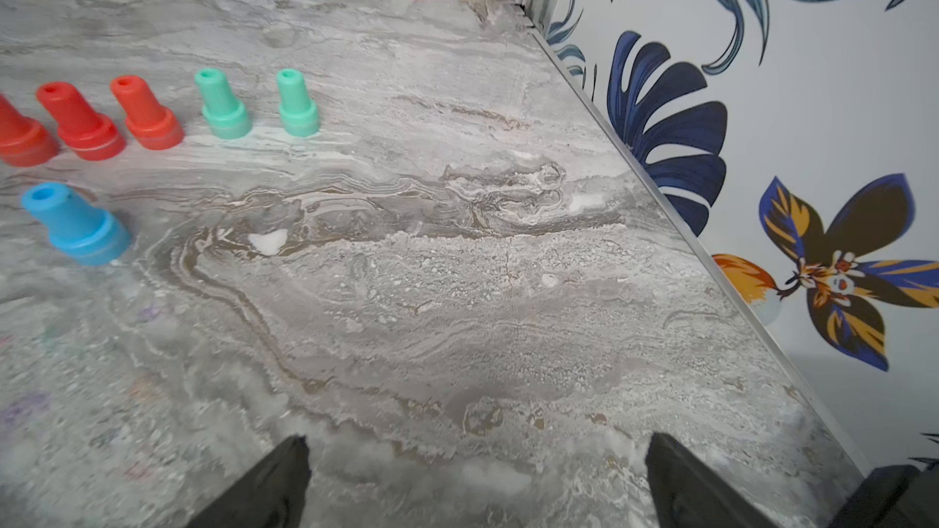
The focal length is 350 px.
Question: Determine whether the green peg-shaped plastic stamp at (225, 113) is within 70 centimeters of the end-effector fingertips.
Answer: Yes

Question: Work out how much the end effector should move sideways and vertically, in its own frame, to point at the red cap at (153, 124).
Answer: 21.4 centimeters left / 6.0 centimeters up

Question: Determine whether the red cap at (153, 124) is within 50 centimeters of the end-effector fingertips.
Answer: Yes

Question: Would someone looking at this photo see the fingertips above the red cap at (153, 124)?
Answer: No

